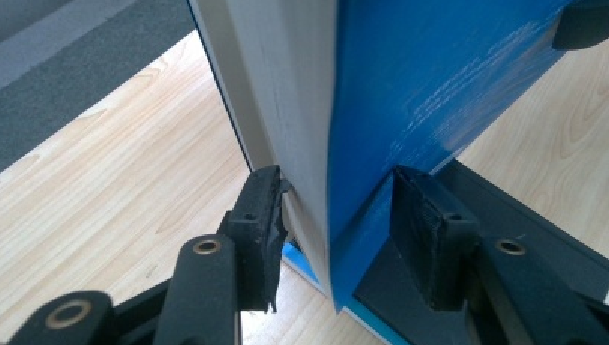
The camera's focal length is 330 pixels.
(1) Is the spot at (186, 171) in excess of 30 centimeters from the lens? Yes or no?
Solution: Yes
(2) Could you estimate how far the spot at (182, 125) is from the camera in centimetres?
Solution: 38.0 centimeters
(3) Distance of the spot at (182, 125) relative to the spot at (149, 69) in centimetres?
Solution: 10.0 centimeters
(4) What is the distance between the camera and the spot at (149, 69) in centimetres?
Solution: 41.5 centimeters
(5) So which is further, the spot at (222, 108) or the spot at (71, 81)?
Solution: The spot at (71, 81)
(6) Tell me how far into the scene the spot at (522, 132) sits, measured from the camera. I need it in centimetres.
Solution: 38.0 centimeters
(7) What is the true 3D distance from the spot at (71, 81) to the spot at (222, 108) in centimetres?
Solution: 108.1 centimeters
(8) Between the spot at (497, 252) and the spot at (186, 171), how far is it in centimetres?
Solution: 33.5 centimeters
